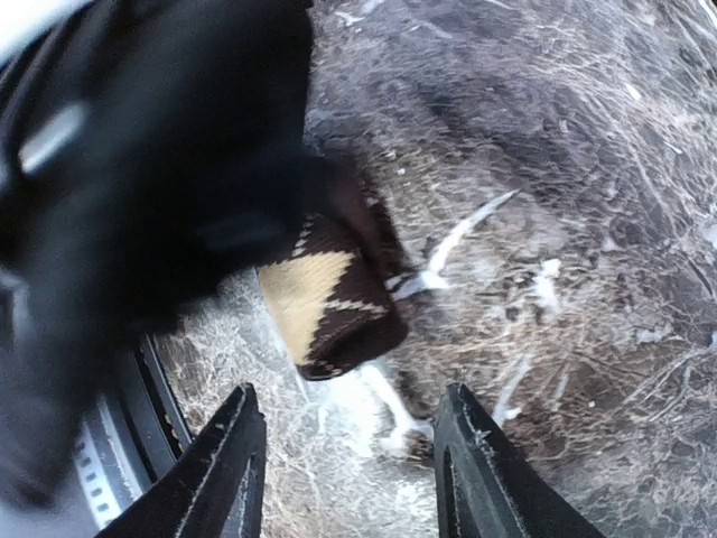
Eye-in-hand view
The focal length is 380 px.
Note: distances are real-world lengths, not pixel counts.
Measure how far the spot at (418, 260) and the spot at (264, 373) are from each other. Reply in plain English.
Answer: It's about 8.0 centimetres.
What distance is there between the spot at (113, 451) and the spot at (117, 432)? Reply in plain English.
Answer: About 1.3 centimetres, straight-line.
Depth estimate for the spot at (109, 418), please. Reply in plain English.
Answer: Roughly 18.6 centimetres.
Looking at this photo, what's the depth of the spot at (264, 373)? Reply in plain English.
Answer: About 15.8 centimetres from the camera.
